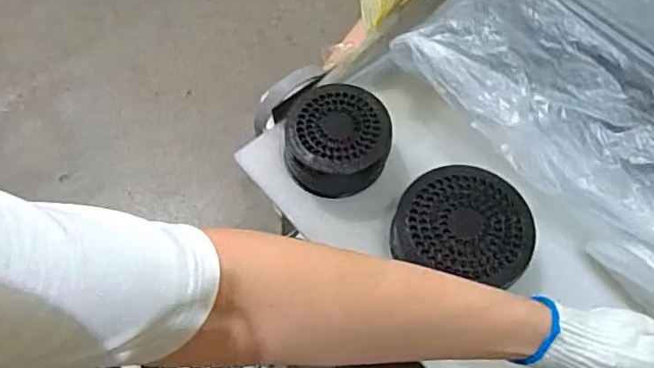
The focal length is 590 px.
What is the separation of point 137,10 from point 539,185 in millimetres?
1026

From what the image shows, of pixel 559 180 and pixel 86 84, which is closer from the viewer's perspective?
pixel 559 180

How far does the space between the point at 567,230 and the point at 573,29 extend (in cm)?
19.3

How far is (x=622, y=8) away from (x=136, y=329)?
1.731 ft

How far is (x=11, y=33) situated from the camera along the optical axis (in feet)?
3.962

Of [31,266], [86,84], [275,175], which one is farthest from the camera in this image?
[86,84]

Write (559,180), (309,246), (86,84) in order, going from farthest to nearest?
(86,84)
(559,180)
(309,246)

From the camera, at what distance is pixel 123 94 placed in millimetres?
1135

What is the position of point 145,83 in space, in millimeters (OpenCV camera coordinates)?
(-357, -198, 1147)

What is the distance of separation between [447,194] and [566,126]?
127 mm

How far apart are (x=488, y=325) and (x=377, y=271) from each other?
0.287 ft

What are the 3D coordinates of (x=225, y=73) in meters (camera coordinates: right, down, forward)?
(-0.201, -0.218, 1.154)

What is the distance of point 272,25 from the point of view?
4.021 feet

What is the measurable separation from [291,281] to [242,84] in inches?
33.84

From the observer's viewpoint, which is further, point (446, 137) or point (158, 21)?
point (158, 21)

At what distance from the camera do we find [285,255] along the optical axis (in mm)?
332

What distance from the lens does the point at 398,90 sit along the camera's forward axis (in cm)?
63.6

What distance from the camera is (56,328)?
252mm

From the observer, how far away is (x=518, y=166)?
532 millimetres

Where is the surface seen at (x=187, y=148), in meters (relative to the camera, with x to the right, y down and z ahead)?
(-0.262, -0.066, 1.095)

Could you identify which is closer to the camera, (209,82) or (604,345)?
(604,345)

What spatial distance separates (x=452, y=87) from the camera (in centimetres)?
54.0

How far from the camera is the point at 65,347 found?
0.261 m
